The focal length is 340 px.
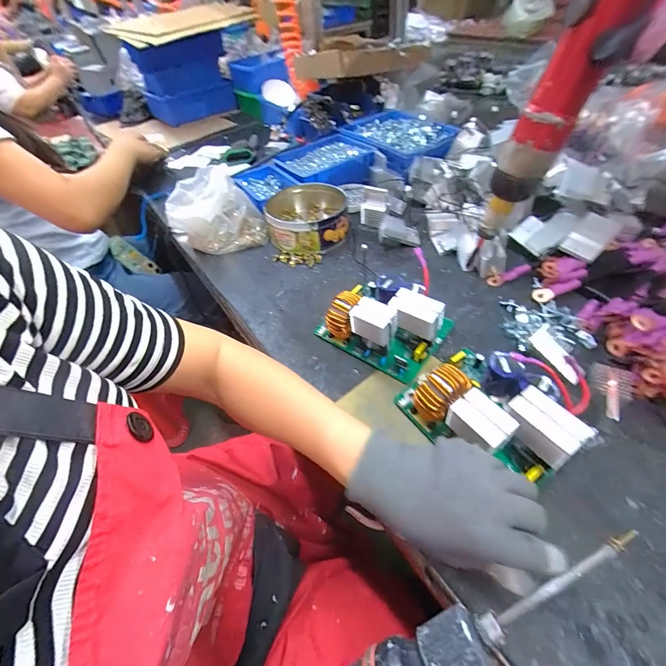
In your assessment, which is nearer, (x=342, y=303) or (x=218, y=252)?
(x=342, y=303)

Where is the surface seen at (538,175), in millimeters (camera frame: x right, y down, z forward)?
(166, -127, 271)

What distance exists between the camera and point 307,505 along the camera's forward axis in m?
0.507

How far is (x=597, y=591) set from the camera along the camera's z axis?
258mm

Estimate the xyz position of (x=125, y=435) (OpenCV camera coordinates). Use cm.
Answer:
(-14.1, 7.0, 23.0)

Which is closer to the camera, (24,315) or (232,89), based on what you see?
(24,315)

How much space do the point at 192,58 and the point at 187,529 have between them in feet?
4.783

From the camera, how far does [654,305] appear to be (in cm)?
40.2

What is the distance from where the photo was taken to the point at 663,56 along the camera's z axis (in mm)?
1261

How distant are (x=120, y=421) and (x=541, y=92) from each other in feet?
1.254

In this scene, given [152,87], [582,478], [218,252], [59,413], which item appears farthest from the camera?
[152,87]

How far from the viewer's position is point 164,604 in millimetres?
199

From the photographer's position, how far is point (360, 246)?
59.4 centimetres

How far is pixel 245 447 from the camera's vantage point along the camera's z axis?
53.9 centimetres

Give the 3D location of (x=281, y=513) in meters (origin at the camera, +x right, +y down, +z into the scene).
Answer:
(-0.075, 0.265, 0.494)

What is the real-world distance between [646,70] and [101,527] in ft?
5.450

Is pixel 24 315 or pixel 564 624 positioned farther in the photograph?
pixel 564 624

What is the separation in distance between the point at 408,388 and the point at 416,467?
0.147m

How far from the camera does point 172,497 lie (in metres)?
0.236

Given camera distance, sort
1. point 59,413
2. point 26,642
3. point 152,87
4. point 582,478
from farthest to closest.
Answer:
point 152,87, point 582,478, point 59,413, point 26,642

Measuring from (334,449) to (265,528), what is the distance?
23.0 centimetres

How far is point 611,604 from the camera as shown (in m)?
0.253

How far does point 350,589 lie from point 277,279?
1.543 ft
